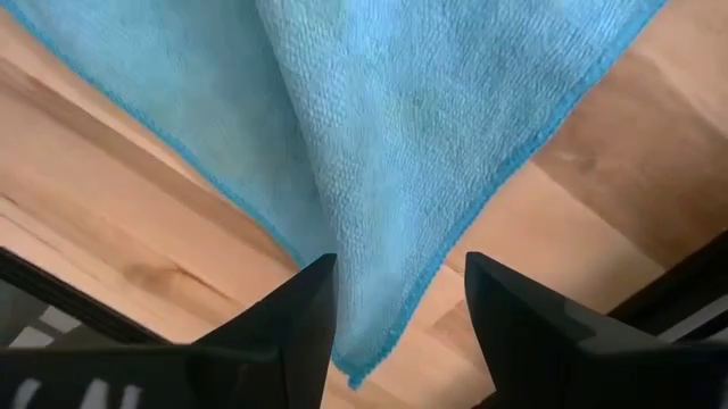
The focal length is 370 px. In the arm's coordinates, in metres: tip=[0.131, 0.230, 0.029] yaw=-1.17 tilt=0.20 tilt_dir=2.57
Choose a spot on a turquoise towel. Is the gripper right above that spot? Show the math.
Turquoise towel: pixel (357, 111)
Spot straight below the gripper: (410, 216)
Gap right in the picture ≈ -0.018 m
Gap up in the picture ≈ 0.039 m
Picture right, in the arm's axes = (cos(yaw), sin(yaw)) = (cos(-1.17), sin(-1.17)) = (0.390, -0.921)
Picture up, in the arm's axes = (-sin(yaw), cos(yaw)) = (0.921, 0.390)
Move = gap right × picture right + gap up × picture up = -0.018 × (0.390, -0.921) + 0.039 × (0.921, 0.390) = (0.029, 0.032) m
Target = tip + move = (0.131, 0.230) + (0.029, 0.032) = (0.160, 0.262) m
Distance to move = √(0.029² + 0.032²) = 0.043 m
Lined up (within 0.02 m)? 0.043 ≥ 0.02, so no
